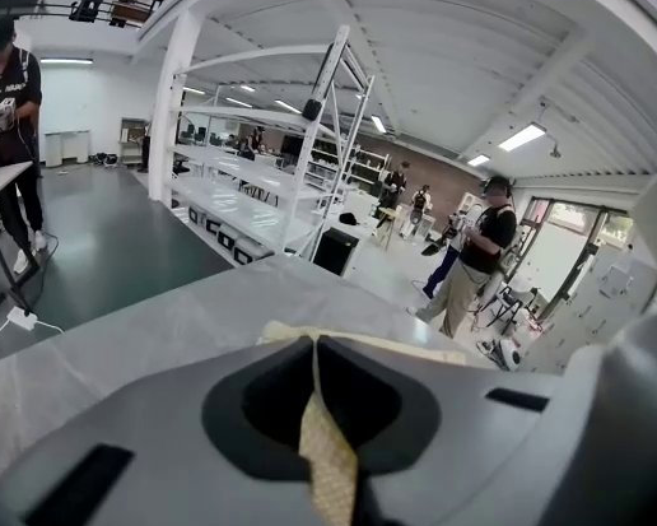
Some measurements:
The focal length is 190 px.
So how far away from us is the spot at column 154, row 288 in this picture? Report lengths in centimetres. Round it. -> The depth is 97cm.
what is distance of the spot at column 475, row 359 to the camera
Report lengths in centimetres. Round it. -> 36cm or so.
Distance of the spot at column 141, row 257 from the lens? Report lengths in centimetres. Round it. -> 110cm, roughly.
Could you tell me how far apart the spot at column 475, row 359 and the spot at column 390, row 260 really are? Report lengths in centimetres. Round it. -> I get 309cm.
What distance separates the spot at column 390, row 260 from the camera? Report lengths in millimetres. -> Estimated at 3343mm.
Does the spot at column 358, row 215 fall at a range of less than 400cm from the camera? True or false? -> True.
